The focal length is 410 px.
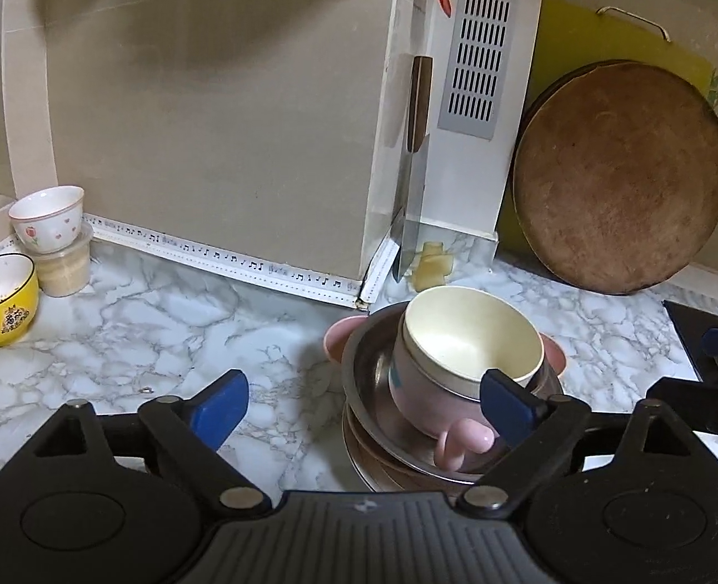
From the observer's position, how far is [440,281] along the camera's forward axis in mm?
576

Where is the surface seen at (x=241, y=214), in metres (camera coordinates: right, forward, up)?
(-0.127, 0.433, 0.082)

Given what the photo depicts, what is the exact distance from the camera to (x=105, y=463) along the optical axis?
63mm

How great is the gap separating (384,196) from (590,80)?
0.331m

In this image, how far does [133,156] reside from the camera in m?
0.432

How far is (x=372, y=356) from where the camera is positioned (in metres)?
0.336

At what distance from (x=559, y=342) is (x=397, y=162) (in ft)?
1.034

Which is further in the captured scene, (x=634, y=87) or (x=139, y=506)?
(x=634, y=87)

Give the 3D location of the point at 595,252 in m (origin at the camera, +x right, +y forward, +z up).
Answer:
(0.375, 0.583, 0.059)

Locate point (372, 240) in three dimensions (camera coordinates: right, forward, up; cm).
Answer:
(1.5, 45.5, 5.6)

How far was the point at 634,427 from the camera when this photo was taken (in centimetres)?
7.4

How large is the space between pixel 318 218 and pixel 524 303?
1.115 feet

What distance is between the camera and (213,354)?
0.426 m

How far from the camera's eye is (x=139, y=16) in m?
0.334

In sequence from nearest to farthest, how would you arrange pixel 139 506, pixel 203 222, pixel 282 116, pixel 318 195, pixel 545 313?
pixel 139 506 < pixel 282 116 < pixel 318 195 < pixel 203 222 < pixel 545 313

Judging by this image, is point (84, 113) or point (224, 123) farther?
point (84, 113)

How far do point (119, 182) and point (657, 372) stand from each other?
0.766 meters

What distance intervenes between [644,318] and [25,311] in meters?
0.881

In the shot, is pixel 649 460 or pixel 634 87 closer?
pixel 649 460

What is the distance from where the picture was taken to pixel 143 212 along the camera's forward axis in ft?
1.551

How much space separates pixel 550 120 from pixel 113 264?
0.641 m

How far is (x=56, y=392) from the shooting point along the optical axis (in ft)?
1.111

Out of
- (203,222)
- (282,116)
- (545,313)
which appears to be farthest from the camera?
(545,313)
